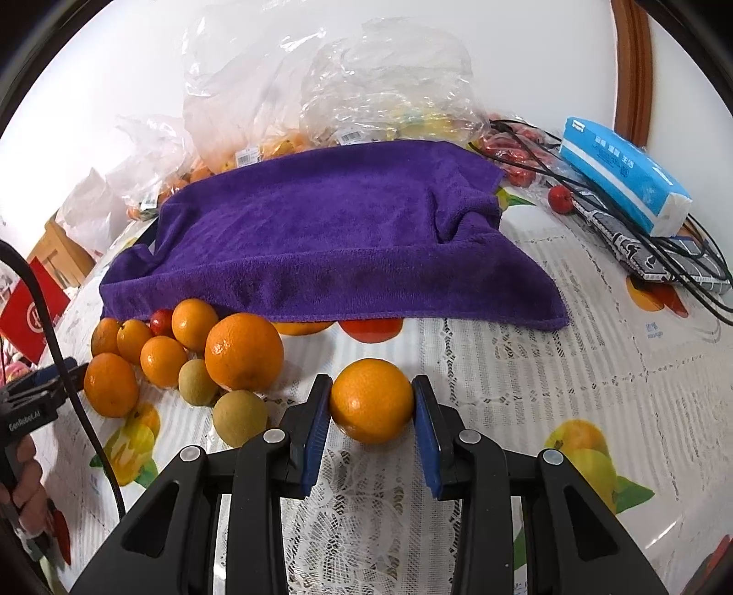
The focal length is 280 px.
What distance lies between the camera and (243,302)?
0.161 m

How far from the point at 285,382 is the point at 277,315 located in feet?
0.144

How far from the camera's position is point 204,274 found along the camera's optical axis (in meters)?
0.152

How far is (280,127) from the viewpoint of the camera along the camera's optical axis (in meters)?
0.314

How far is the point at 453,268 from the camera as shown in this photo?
0.134 m

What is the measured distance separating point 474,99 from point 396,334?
240 millimetres

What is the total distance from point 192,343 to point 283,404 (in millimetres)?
69

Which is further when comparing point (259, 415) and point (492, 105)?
point (492, 105)

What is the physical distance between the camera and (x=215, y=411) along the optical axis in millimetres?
109

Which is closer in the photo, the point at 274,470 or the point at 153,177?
the point at 274,470

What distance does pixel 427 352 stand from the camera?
141 millimetres

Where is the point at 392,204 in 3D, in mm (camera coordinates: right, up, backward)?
(18, 91, -229)

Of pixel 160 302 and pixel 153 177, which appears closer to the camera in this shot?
pixel 160 302

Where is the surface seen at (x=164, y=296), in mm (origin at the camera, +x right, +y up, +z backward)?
(-152, 11, -165)

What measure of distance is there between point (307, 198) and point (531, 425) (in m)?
0.268

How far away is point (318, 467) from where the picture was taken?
0.260 ft

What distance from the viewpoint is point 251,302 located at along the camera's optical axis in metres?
0.160
